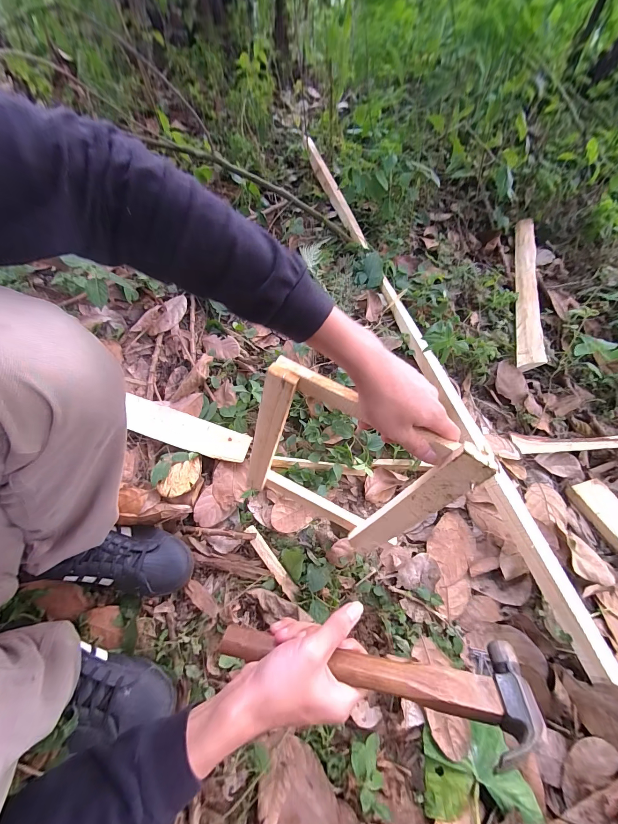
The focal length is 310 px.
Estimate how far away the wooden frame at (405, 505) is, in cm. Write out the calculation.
Opposite edges: (268, 367), (495, 474)
Real span across the line of sight ≈ 33.6 cm
Span in pixels = √((495 - 268)² + (474 - 367)²) = 251 px
Distance = focal length · real span / span in pixels = 310 · 33.6 / 251 = 41.5 cm
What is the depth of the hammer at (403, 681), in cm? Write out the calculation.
Opposite edges: (227, 626), (530, 753)
Real span across the line of sight ≈ 30.0 cm
Span in pixels = √((530 - 227)² + (753 - 626)²) = 329 px
Distance = focal length · real span / span in pixels = 310 · 30.0 / 329 = 28.3 cm
